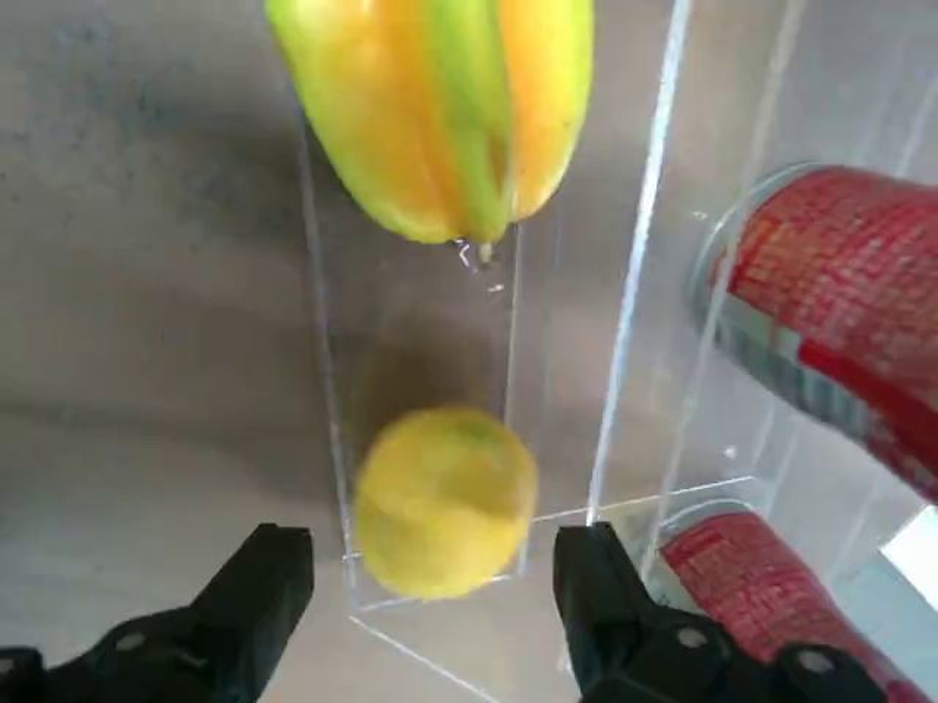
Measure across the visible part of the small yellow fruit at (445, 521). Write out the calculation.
Physical span ≈ 6.8 cm
Edges: (445, 407), (445, 598)
Apparent span = 598 - 407 = 191 px
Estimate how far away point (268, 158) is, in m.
0.170
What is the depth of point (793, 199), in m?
0.122
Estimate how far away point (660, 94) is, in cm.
19.0
